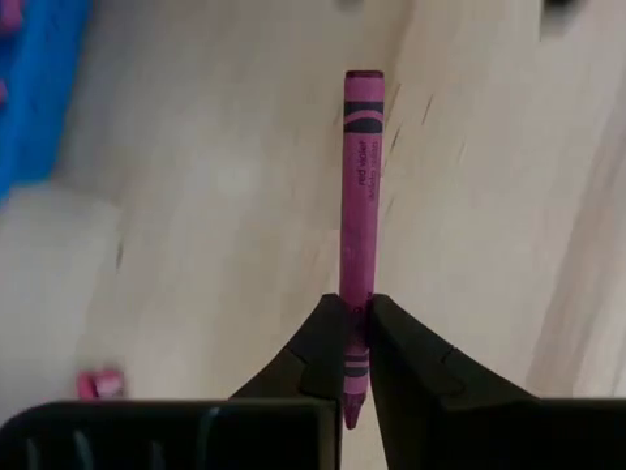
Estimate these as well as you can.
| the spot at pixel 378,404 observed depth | 92 millimetres |
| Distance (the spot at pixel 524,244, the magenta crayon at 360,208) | 146 millimetres |
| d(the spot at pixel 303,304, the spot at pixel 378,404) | 98 millimetres |
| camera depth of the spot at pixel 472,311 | 200 millimetres |
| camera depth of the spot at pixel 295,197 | 187 millimetres |
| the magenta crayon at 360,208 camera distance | 92 millimetres |
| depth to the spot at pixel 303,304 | 188 millimetres |
